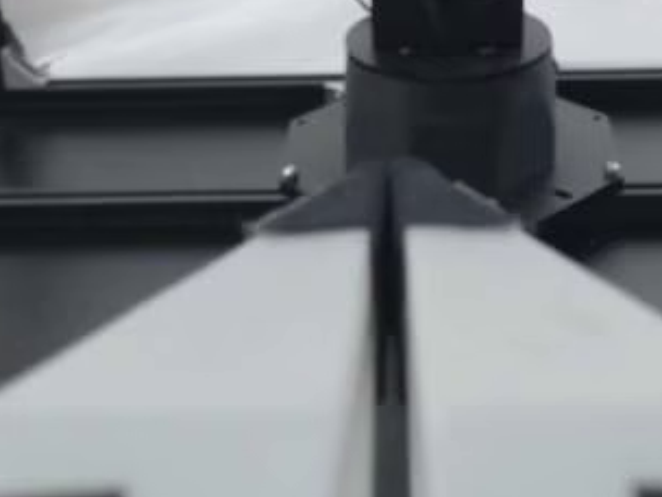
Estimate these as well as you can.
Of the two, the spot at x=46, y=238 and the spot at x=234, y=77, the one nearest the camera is the spot at x=46, y=238.
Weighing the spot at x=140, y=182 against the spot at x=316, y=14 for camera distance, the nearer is the spot at x=140, y=182.
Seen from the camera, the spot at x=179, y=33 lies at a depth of 42 inches.
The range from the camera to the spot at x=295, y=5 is 43 inches.
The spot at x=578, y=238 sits 31 inches from the camera.
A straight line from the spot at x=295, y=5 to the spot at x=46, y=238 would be 14 inches long.
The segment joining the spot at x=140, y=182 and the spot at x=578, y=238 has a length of 11 inches.
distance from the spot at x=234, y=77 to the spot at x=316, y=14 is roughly 5 inches
